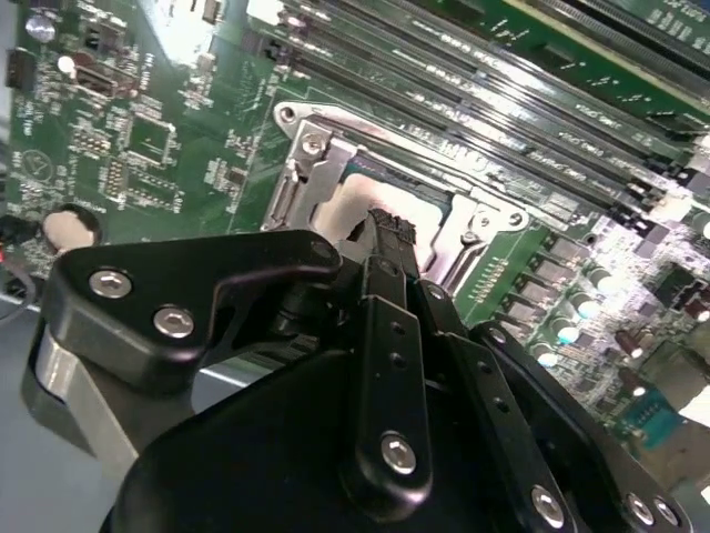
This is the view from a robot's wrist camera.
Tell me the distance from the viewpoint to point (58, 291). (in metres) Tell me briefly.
Point (58, 291) sits 0.066 m from the camera.
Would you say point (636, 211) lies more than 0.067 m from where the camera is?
Yes.
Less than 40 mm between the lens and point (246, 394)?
No.
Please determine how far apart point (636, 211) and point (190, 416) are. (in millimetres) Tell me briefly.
Between point (636, 211) and point (190, 416), the distance is 159 mm.
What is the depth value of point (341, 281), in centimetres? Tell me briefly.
The camera sees point (341, 281) at a depth of 11.3 cm.
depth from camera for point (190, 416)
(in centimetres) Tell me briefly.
Looking through the camera, point (190, 416) is about 6.9 cm away.
